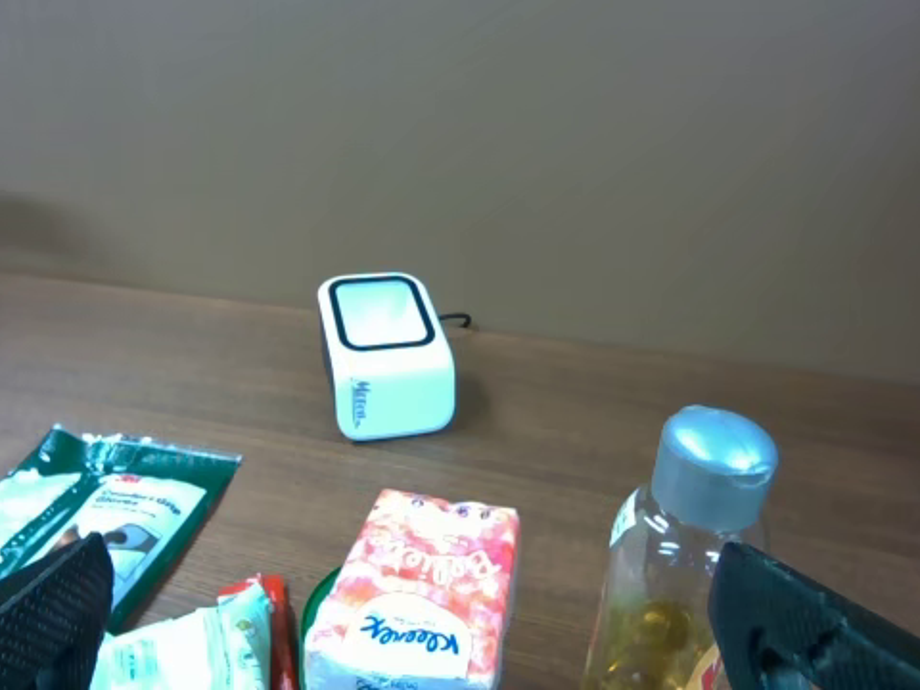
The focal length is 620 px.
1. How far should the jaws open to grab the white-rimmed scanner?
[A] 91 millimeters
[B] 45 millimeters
A
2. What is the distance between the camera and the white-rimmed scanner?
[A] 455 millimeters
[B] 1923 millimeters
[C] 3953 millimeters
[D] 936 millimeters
A
